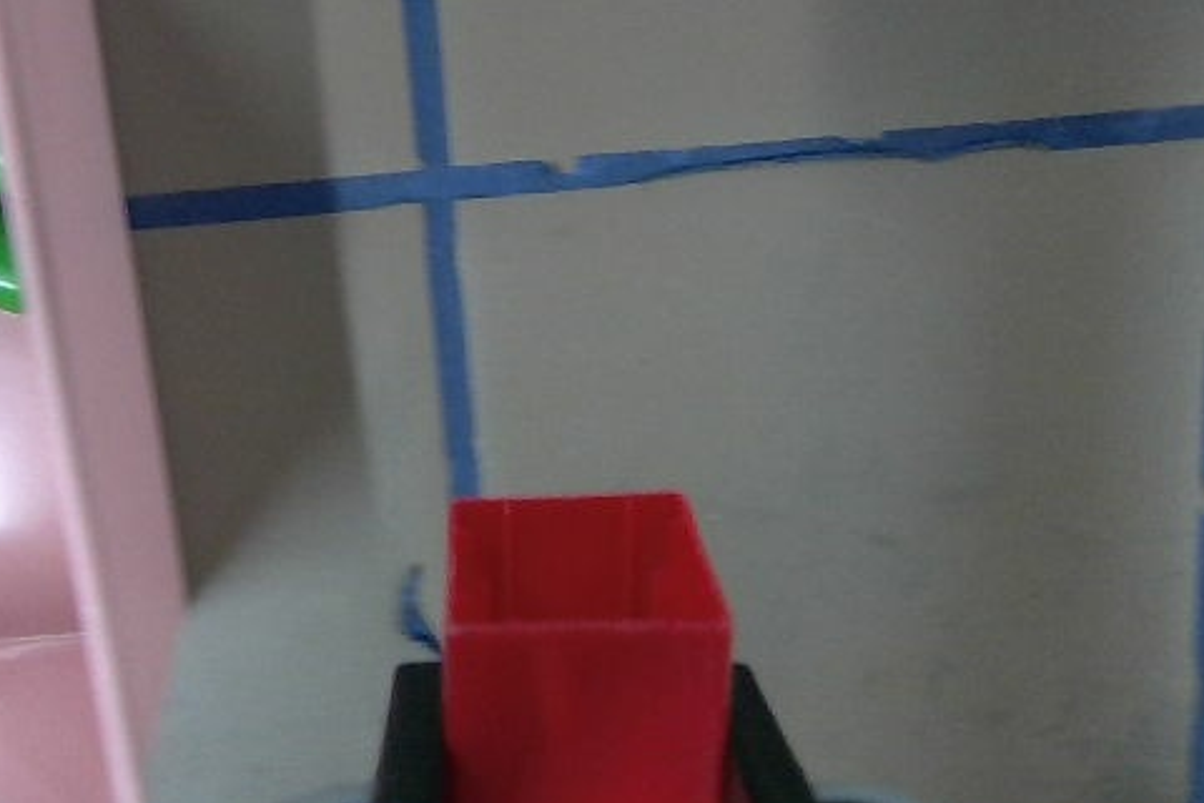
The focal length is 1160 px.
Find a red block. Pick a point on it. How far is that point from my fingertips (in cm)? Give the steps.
Where the fingertips would meet: at (575, 742), depth ≈ 16.0 cm
Red block: at (590, 626), depth ≈ 13.1 cm
Ahead = object depth - fingertip depth = 13.1 - 16.0 = -2.9 cm
Right of the fingertips ≈ 0.0 cm
Down from the fingertips ≈ -2.4 cm
Distance = √(ahead² + right² + down²) = √((-2.9)² + 0.0² + (-2.4)²) = 3.8 cm
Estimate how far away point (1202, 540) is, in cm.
37.1
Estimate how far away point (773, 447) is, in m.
0.358
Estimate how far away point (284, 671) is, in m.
0.368
